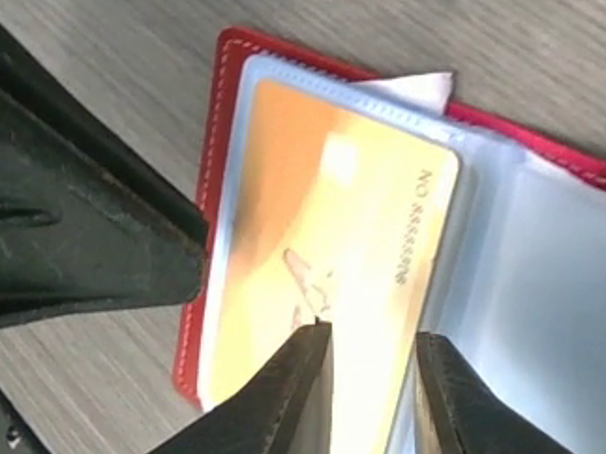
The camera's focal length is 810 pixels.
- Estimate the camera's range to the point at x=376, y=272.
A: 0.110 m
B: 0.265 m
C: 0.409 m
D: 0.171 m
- D
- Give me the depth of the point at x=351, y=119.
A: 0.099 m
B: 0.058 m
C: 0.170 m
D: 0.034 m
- C
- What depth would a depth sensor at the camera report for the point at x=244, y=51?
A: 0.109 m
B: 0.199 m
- B
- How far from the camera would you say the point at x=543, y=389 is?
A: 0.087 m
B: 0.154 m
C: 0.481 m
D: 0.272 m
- B
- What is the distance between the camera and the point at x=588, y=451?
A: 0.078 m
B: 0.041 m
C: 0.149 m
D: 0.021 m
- C
